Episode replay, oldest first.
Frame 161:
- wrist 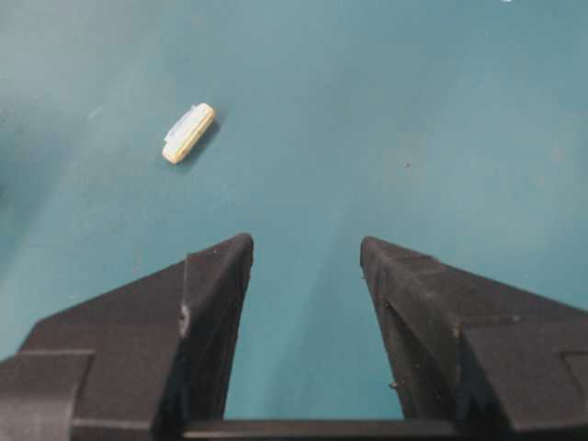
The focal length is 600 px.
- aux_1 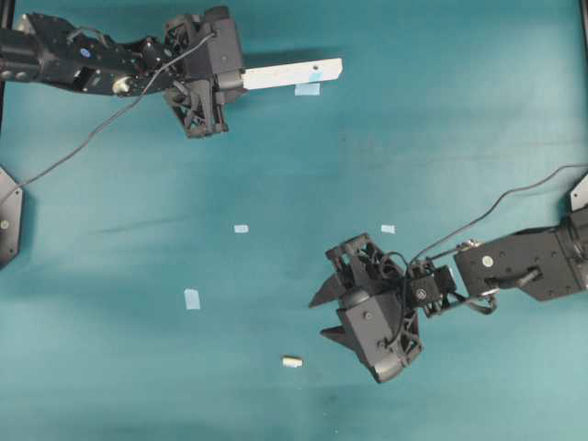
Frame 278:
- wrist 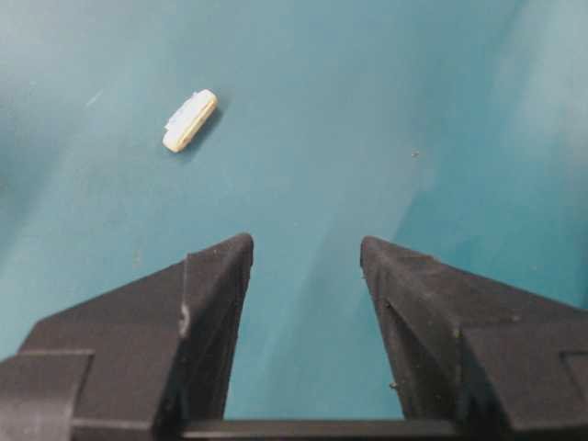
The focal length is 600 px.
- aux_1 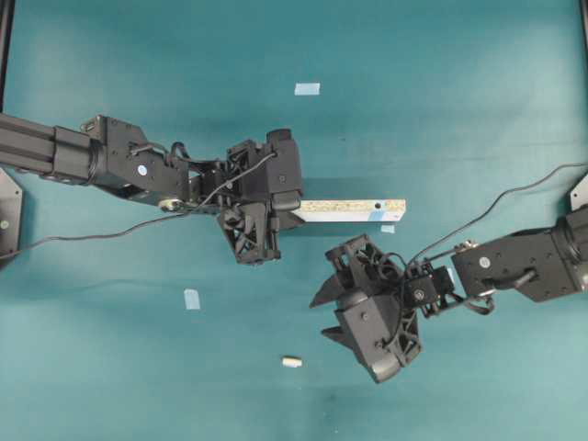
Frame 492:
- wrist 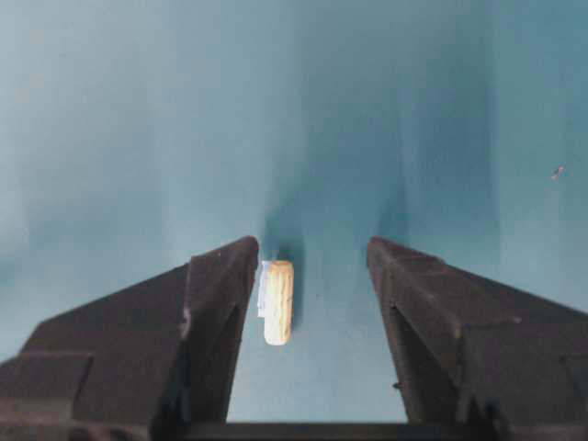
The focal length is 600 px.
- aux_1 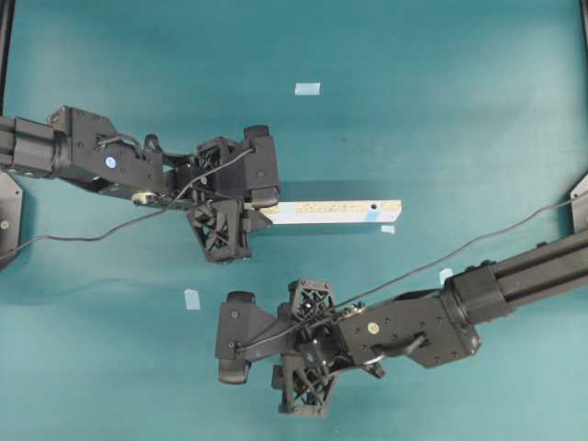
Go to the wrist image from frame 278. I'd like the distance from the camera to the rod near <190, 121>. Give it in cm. roughly 20.8 cm
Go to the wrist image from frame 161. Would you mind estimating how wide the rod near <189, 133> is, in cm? roughly 1.0 cm
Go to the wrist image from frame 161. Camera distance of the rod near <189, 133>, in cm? roughly 20.8 cm
